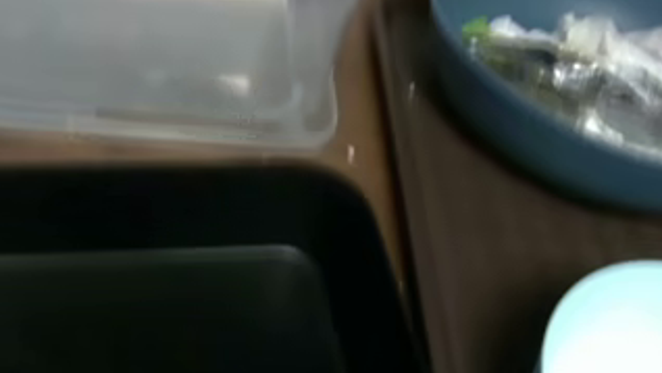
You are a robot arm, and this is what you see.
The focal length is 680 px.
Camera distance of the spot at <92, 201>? The spot at <92, 201> lies at roughly 9.2 in from the camera.
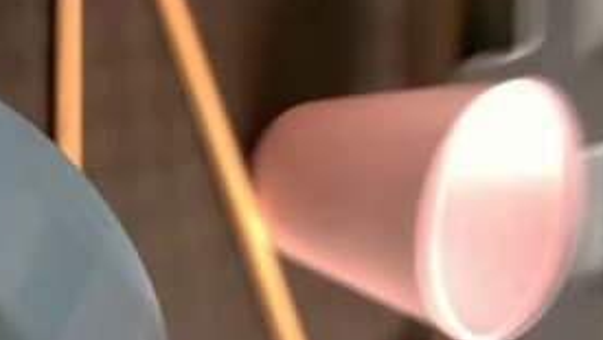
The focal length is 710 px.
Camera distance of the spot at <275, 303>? The spot at <275, 303> lies at roughly 10.4 in from the camera.
